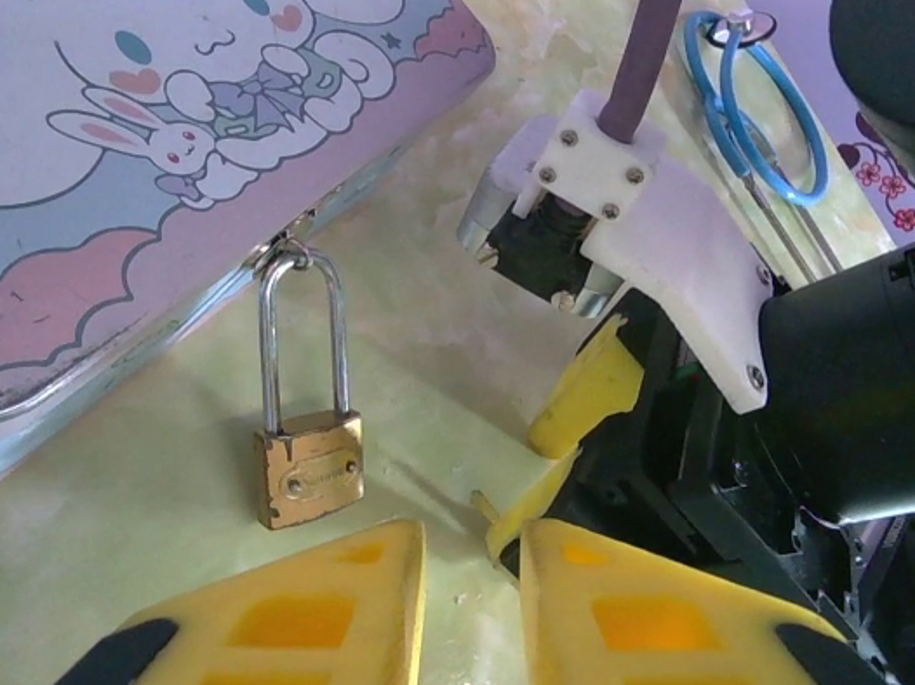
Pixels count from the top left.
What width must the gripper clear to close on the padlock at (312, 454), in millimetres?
24
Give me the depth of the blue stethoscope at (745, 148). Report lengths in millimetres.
420
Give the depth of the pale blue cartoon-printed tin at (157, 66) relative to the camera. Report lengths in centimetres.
13.8
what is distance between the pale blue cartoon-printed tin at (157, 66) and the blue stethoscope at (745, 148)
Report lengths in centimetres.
37.1
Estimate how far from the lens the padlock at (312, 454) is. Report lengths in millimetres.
181
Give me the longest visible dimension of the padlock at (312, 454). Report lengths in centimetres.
7.3
